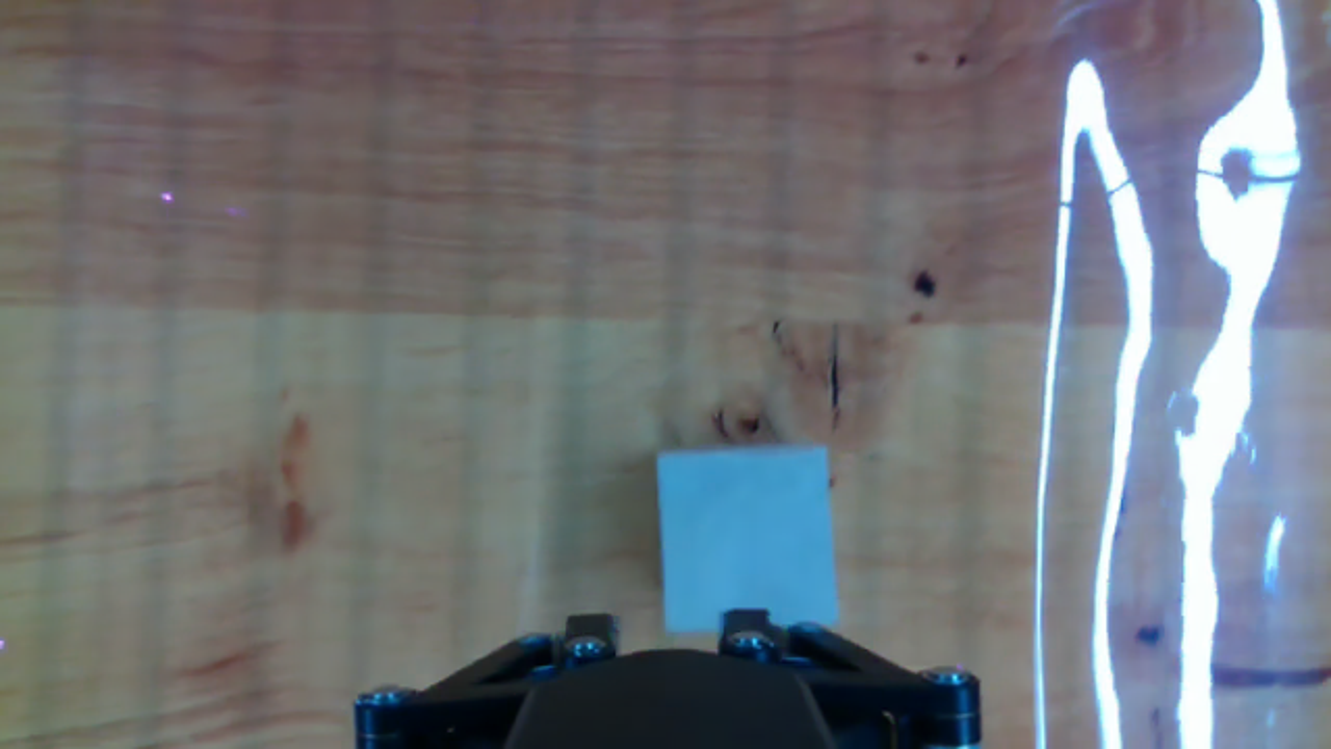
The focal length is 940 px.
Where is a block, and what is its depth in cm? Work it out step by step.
Pixel: (741, 496)
Opposite edges: (662, 543), (833, 533)
Apparent size = sqrt((833 - 662)**2 + (543 - 533)**2) = 171 px
Real size ~ 5.8 cm
Distance from the camera = focal length * real size / apparent size = 940 * 5.8 / 171 = 31.9 cm
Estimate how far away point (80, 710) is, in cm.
36.7
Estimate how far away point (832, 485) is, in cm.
38.1
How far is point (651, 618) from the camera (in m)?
0.38
